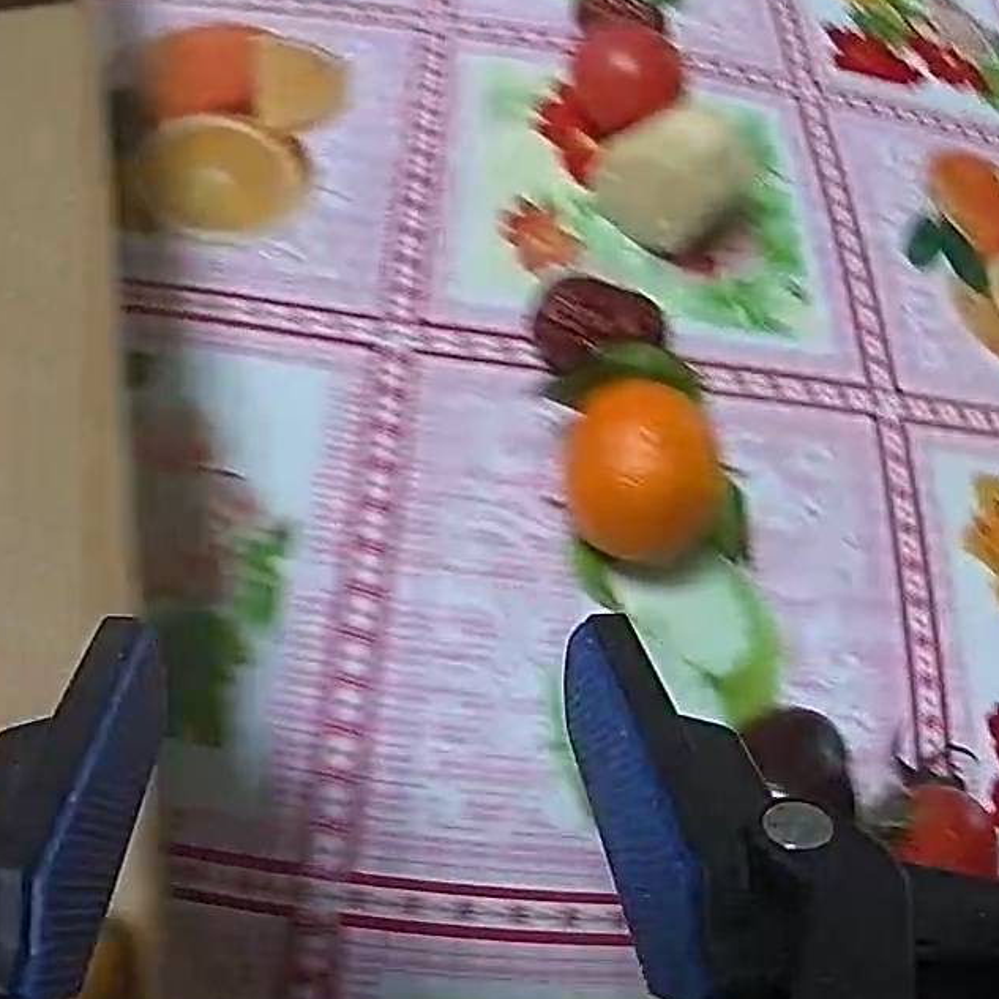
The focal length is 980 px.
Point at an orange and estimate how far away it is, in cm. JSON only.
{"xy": [641, 469], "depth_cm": 17.2}
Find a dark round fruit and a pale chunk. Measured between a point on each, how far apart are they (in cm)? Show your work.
Dark round fruit: at (581, 319), depth ≈ 20.6 cm
Pale chunk: at (674, 174), depth ≈ 22.4 cm
Difference across the image ≈ 4.7 cm
Depth difference = 22.4 - 20.6 = 1.8 cm
Distance = sqrt(difference across the image^2 + depth difference^2) = sqrt(4.7^2 + 1.8^2) = 5.0 cm
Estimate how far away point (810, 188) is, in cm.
25.8
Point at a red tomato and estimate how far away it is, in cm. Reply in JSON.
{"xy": [628, 76], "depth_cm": 24.4}
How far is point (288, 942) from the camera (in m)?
0.15
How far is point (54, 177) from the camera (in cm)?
23.5
